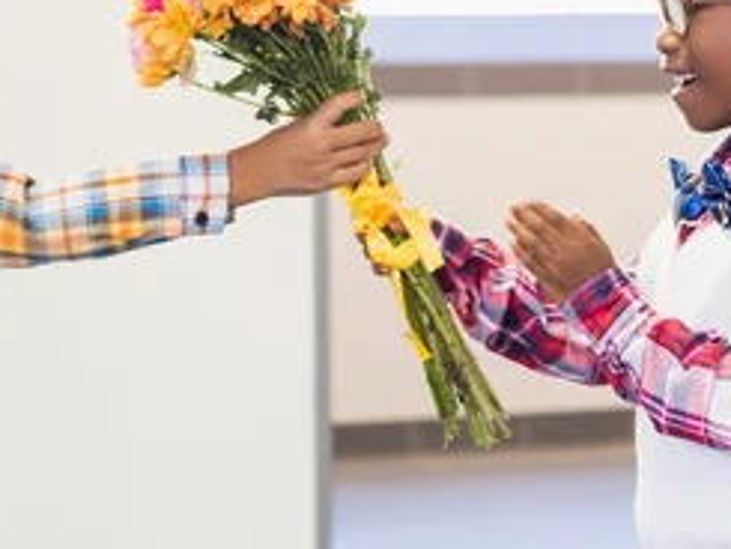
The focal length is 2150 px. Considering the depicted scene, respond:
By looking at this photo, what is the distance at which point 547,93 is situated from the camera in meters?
6.00

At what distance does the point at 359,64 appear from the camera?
6.23 feet

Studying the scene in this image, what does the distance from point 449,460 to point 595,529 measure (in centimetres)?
97

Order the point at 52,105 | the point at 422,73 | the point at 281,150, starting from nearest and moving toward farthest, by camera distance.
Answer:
the point at 281,150 → the point at 52,105 → the point at 422,73

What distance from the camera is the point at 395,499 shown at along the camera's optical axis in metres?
5.49

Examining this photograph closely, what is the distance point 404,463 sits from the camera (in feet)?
19.6

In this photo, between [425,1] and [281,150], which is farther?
[425,1]

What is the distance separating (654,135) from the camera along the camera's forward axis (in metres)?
6.09

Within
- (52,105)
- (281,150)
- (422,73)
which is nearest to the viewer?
(281,150)

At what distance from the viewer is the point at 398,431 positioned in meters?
6.05

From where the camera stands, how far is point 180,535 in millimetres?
4095

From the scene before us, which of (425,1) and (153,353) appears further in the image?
(425,1)

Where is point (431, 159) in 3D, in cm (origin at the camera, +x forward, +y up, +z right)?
(592, 32, 18)

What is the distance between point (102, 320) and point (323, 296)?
0.43m

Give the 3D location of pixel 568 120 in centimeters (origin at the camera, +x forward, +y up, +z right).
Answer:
(602, 43, 57)

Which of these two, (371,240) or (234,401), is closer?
(371,240)

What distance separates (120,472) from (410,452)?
2093mm

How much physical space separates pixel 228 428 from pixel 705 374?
248cm

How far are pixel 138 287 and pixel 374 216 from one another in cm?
221

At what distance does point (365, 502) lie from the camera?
546 cm

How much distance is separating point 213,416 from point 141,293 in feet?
0.90

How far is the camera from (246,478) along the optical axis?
412cm

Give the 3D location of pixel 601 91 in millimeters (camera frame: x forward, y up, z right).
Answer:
(6038, 515, 661)
